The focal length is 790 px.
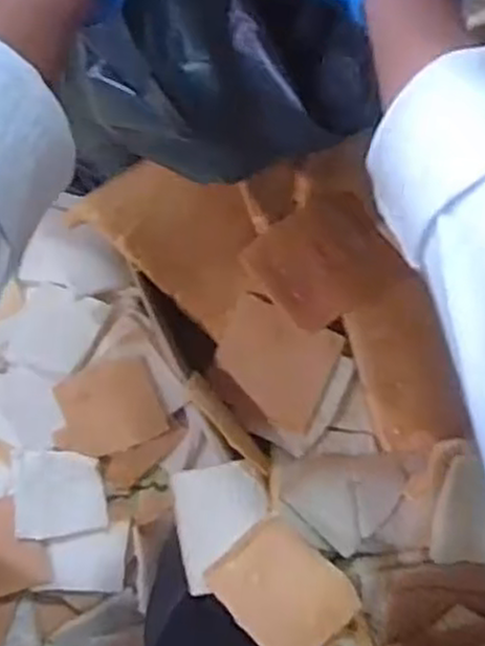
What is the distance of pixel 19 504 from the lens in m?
0.84

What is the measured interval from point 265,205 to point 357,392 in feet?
0.64

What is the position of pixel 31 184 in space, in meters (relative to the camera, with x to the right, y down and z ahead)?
(-0.087, -0.057, 0.326)

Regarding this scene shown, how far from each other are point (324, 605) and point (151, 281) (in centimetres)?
30.2

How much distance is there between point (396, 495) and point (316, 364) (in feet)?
0.43

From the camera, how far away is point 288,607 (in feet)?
2.05

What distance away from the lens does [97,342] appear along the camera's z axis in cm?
86.1

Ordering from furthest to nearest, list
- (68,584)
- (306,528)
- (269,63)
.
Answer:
(68,584), (306,528), (269,63)

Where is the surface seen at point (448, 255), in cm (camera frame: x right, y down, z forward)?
(8.7, -2.9, 33.5)

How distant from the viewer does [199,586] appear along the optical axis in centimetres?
63.8

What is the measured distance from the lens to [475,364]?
1.074 feet

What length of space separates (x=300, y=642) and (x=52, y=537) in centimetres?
32.7

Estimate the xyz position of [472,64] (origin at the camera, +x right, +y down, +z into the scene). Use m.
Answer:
(0.100, -0.112, 0.340)

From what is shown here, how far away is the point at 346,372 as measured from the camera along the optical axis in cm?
69.7

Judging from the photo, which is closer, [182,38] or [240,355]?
[182,38]

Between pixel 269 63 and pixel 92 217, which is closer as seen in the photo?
pixel 269 63

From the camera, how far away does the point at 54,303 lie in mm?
877

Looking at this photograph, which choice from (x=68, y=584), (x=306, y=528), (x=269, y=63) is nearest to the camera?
(x=269, y=63)

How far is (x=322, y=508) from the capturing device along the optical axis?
2.186ft

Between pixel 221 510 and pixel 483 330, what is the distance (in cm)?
37.4

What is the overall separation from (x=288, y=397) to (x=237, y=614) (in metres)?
0.18

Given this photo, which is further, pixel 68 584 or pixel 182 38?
pixel 68 584

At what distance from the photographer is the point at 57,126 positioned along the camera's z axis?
0.34 meters
